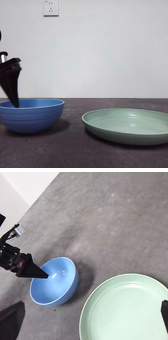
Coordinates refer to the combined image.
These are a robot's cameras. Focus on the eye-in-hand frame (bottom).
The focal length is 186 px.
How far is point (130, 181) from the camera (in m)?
0.665
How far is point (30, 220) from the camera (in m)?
0.833
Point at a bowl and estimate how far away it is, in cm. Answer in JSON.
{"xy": [56, 282], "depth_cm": 52.0}
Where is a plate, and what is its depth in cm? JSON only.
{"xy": [127, 320], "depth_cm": 37.9}
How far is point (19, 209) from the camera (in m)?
1.438
